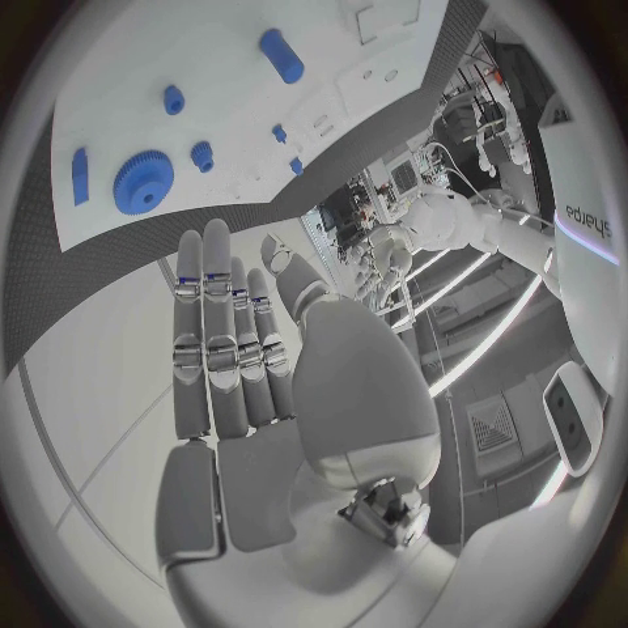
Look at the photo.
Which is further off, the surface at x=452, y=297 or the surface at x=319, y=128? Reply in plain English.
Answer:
Ranking the surface at x=452, y=297 and the surface at x=319, y=128 by depth, the farther comes out as the surface at x=452, y=297.
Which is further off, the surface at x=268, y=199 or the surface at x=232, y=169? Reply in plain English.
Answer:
Ranking the surface at x=268, y=199 and the surface at x=232, y=169 by depth, the farther comes out as the surface at x=268, y=199.
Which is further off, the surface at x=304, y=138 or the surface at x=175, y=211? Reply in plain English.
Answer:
Ranking the surface at x=304, y=138 and the surface at x=175, y=211 by depth, the farther comes out as the surface at x=304, y=138.
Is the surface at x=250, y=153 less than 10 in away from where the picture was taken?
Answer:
yes
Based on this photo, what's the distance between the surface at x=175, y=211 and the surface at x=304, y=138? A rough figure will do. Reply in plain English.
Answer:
The segment joining the surface at x=175, y=211 and the surface at x=304, y=138 has a length of 6 in.
